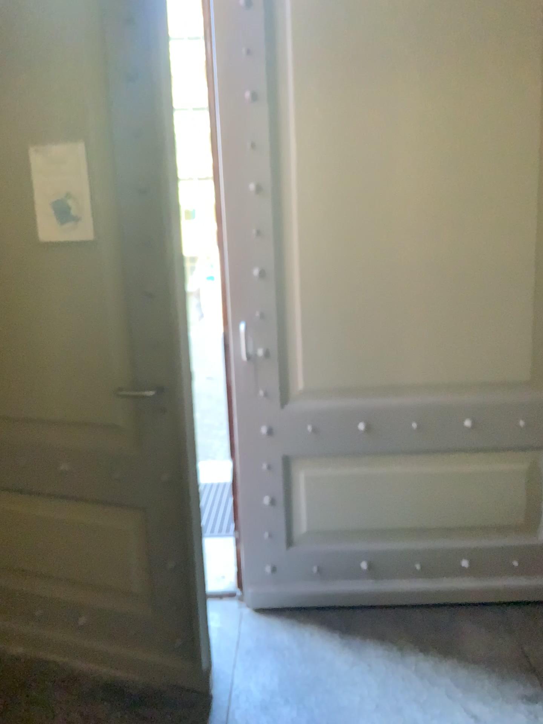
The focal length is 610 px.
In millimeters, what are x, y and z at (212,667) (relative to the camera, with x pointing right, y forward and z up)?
(-206, 2164, -1109)

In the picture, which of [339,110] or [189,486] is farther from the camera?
[339,110]

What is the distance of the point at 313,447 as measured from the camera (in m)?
2.39

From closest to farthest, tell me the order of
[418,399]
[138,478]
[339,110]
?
[138,478]
[339,110]
[418,399]

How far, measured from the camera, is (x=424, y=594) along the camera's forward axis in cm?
246

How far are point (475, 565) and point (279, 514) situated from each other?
809 mm

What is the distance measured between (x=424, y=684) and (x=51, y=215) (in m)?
1.96

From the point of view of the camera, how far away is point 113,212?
1863 mm

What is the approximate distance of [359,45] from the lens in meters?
2.10

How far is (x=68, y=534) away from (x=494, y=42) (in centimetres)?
226

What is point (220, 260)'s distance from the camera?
2.24 m

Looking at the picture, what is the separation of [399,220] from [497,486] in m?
1.10

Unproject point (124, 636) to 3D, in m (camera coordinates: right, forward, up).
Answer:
(-0.52, 2.16, -1.00)

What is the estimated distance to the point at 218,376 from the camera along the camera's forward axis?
93.0 inches

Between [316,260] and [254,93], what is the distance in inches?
24.5

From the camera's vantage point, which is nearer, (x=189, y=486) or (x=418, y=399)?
(x=189, y=486)

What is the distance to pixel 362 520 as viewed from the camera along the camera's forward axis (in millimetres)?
2445

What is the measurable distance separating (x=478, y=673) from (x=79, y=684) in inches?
53.9

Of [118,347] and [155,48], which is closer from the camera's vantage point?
[155,48]

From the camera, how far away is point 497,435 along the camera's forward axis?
7.72ft

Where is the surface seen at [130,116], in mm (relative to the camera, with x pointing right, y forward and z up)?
(-403, 1760, 685)

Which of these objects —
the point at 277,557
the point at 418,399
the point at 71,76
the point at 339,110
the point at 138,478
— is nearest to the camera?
the point at 71,76

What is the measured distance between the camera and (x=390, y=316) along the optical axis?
7.50 ft
